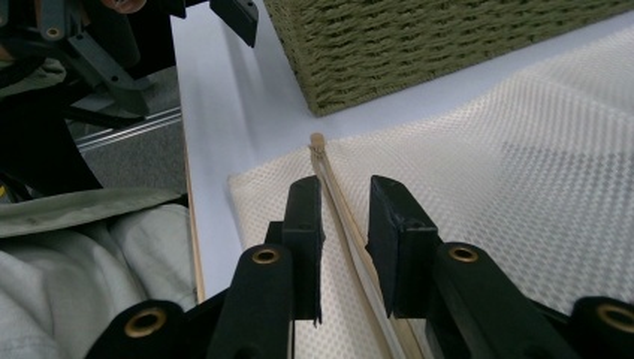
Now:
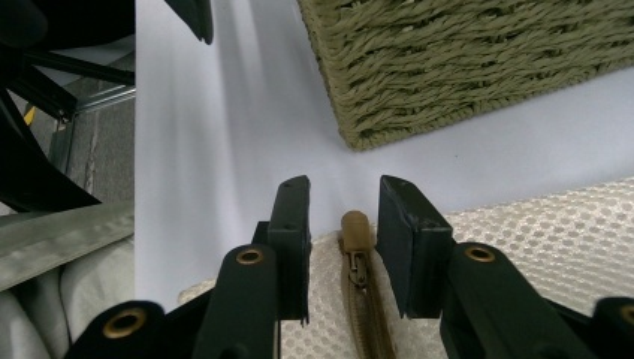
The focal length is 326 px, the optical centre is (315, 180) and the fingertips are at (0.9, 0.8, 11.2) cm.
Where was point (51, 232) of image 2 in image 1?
[104, 200]
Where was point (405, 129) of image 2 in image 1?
[342, 103]
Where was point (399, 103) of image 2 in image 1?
[337, 87]
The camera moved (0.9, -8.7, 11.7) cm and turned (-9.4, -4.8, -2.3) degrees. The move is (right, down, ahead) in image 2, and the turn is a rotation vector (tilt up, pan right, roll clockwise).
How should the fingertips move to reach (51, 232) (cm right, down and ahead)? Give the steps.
In image 1: (104, 200)
Lens distortion: small
With the camera's turn undone = (104, 200) rotated by (9.4, 4.8, 2.3) degrees = (140, 139)
Parallax in y = 139 - 232 = -93 px
Pixels from centre = 139 - 180 = -41 px
Depth = (focal length × move down - pixels from centre × move ahead) / parallax = (326 × (-8.7) - (-41) × 11.7) / (-93) = (-2836.2 - (-479.7)) / (-93) = -2356.5 / (-93) = 25.3 cm
Right of the camera ≈ -20.7 cm
Down from the camera ≈ 4.1 cm
Offset = (right, down, depth) - fingertips = (-20.7, 4.1, 25.3) - (0.9, 0.8, 11.2) = (-21.6, 3.3, 14.1) cm
Would the fingertips close on that exact spot? no
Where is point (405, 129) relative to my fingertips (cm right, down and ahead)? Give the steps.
In image 1: (342, 103)
Lens distortion: small
With the camera's turn undone = (342, 103) rotated by (9.4, 4.8, 2.3) degrees = (376, 44)
Parallax in y = 44 - 129 = -85 px
Pixels from centre = 44 - 180 = -136 px
Depth = (focal length × move down - pixels from centre × move ahead) / parallax = (326 × (-8.7) - (-136) × 11.7) / (-85) = (-2836.2 - (-1591.2)) / (-85) = -1245 / (-85) = 14.6 cm
Right of the camera = (x - centre x) × depth / focal length = (405 - 315) × 14.6 / 326 = 4.0 cm
Down from the camera = (y - centre y) × depth / focal length = (129 - 180) × 14.6 / 326 = -2.3 cm
Offset = (right, down, depth) - fingertips = (4.0, -2.3, 14.6) - (0.9, 0.8, 11.2) = (3.1, -3.1, 3.4) cm
Would the fingertips close on that exact spot? no
